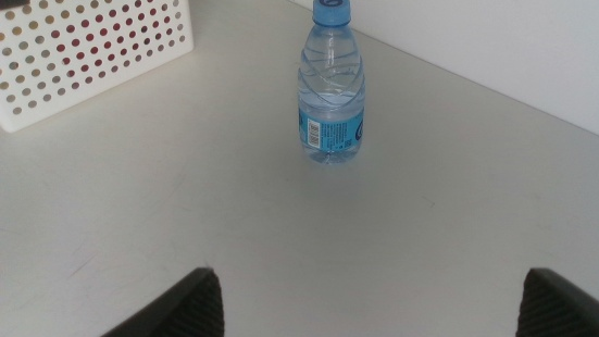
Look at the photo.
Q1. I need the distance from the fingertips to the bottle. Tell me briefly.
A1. 35cm.

